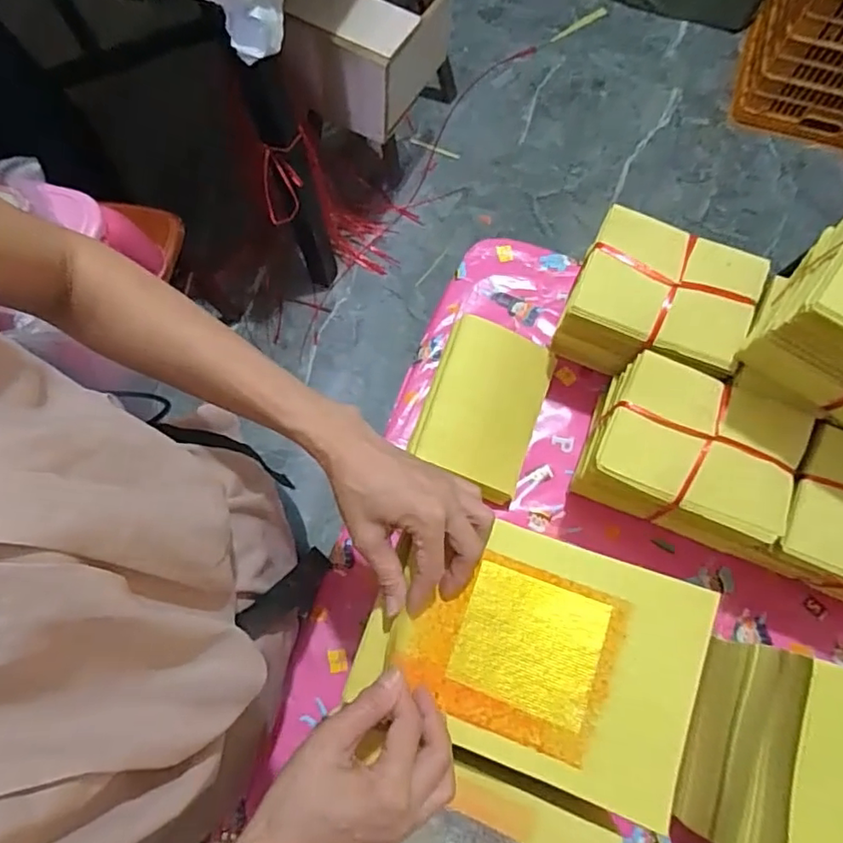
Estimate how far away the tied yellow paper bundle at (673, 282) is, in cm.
59.0
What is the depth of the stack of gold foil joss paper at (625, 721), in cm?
41.9
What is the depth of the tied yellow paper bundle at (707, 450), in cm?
55.9
